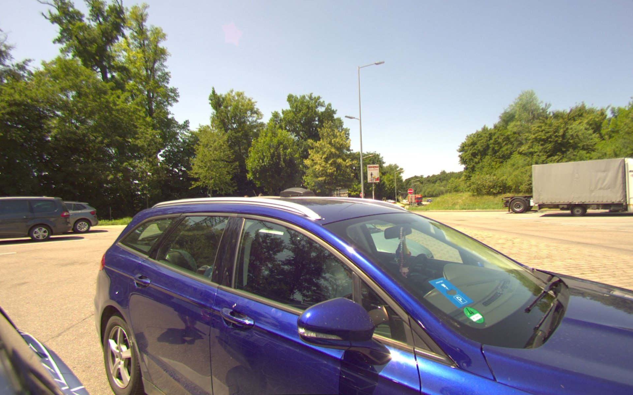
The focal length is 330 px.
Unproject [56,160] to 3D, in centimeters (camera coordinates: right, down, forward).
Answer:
(-1937, -263, 2494)

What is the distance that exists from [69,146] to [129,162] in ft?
16.6

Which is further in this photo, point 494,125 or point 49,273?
point 494,125

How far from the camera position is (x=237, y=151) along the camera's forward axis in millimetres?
47290

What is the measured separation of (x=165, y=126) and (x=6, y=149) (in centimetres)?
1671

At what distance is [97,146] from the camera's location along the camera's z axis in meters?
26.0

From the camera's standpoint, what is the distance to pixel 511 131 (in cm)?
4712

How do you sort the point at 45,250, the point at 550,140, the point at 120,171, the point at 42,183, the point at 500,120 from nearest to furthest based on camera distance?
the point at 45,250 → the point at 42,183 → the point at 120,171 → the point at 550,140 → the point at 500,120

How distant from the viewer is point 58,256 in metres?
9.02

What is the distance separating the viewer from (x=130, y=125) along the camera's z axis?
1164 inches

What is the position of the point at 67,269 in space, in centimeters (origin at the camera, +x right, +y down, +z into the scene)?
(-545, 159, 734)

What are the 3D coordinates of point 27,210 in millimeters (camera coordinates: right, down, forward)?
(-10765, 519, 12474)

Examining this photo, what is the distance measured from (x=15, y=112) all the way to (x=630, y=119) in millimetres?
52426

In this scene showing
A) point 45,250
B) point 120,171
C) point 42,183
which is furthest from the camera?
point 120,171

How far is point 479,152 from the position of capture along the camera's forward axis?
46.0 meters

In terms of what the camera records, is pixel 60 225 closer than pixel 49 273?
No

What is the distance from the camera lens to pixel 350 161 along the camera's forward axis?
24.3 m

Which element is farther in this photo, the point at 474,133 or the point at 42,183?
the point at 474,133

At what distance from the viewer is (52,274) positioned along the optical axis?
6.90m

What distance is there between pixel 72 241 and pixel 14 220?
1948mm

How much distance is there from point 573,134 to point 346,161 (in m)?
27.6

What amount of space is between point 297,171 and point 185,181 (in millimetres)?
13284

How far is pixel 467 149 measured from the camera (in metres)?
47.8
